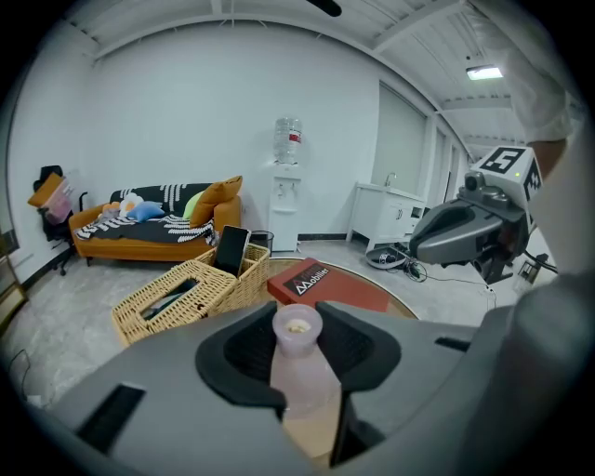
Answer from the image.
* **depth at pixel (329, 164) (centimetres):** 151.4
* **pixel (236, 229) camera depth (centimetres):** 29.4
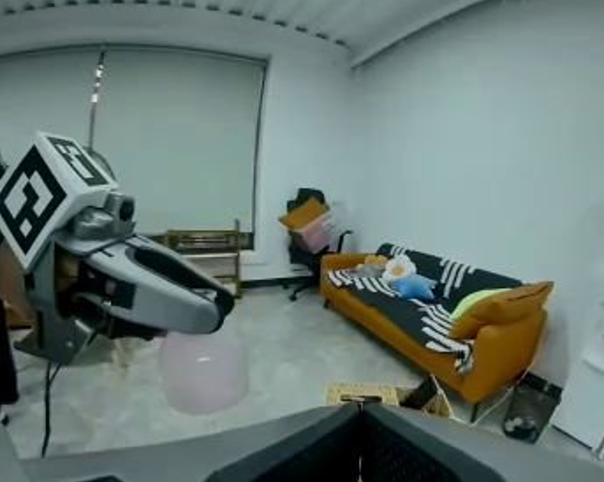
* **depth at pixel (404, 48) (centimetres):** 235.9
* **pixel (499, 347) camera depth (centimetres):** 89.8
